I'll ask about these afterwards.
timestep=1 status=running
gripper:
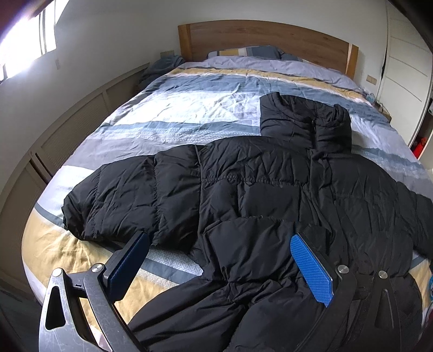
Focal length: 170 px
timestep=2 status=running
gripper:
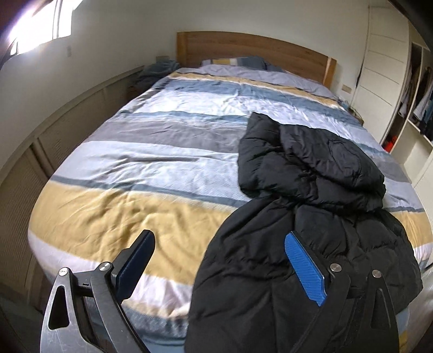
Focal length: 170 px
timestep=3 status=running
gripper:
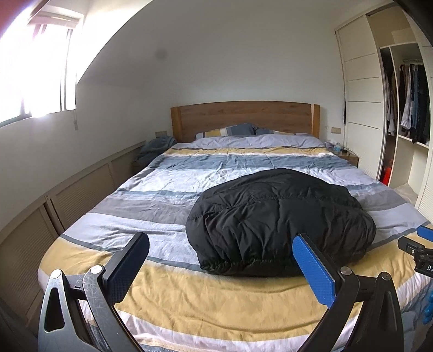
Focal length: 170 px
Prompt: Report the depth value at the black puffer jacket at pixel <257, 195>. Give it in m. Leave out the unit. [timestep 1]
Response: 0.272

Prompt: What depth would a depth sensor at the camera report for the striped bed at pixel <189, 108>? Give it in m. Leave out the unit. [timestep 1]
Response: 0.588

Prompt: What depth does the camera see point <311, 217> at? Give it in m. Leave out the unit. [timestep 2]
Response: 0.267

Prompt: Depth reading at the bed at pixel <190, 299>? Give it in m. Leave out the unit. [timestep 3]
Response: 0.293

